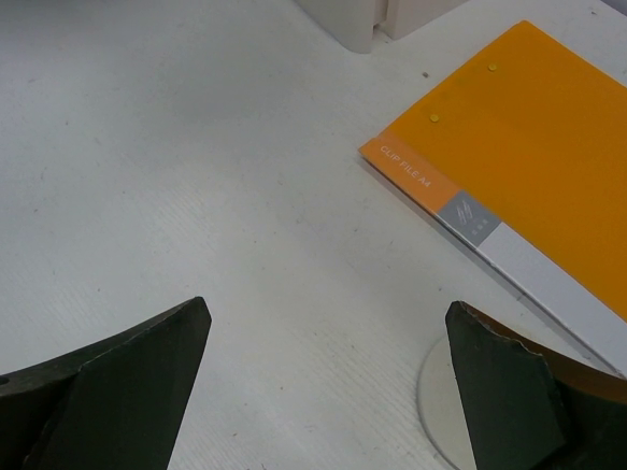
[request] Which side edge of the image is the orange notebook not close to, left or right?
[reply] Left.
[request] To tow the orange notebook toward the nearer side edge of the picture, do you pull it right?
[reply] Yes.
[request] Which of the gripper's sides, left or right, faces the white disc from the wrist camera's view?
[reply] Right.
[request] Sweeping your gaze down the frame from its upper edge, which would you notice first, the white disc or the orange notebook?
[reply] The orange notebook.
